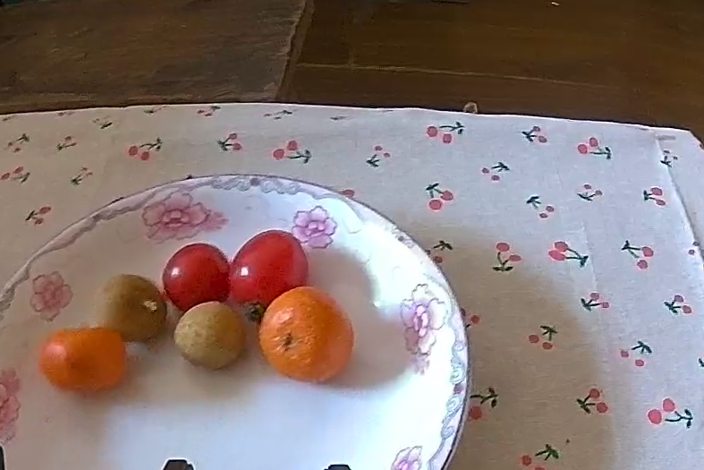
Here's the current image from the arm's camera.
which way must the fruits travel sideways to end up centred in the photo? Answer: right
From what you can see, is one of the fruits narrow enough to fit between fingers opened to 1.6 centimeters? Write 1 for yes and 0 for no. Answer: 0
